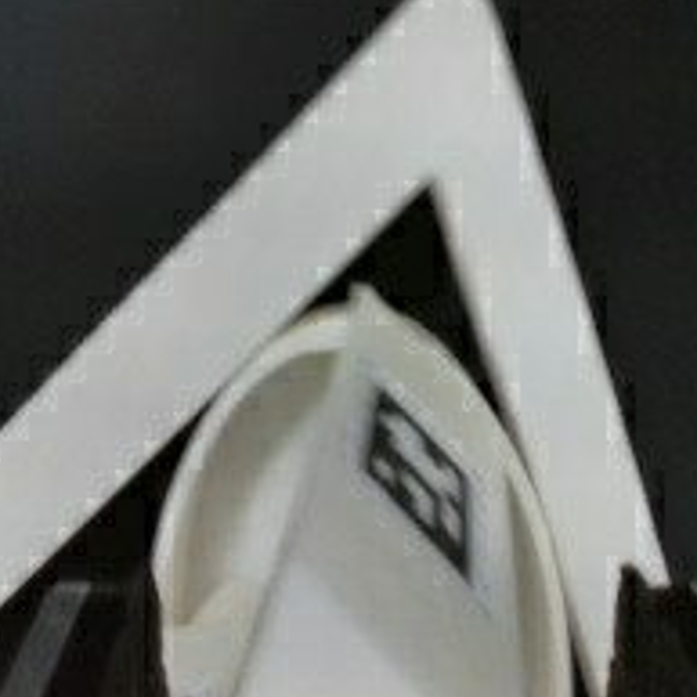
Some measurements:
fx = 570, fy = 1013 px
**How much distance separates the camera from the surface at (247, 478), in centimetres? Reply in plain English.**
The estimated depth of the surface at (247, 478) from the camera is 15.3 cm.

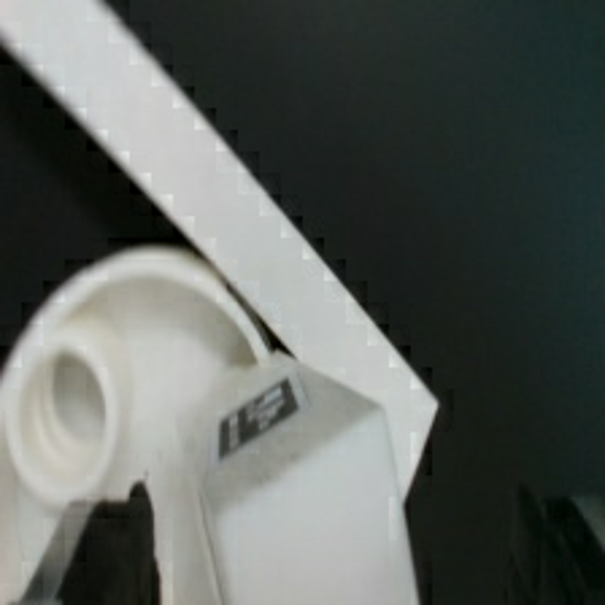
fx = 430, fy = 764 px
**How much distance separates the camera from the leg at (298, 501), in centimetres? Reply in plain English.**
The estimated depth of the leg at (298, 501) from the camera is 8.4 cm.

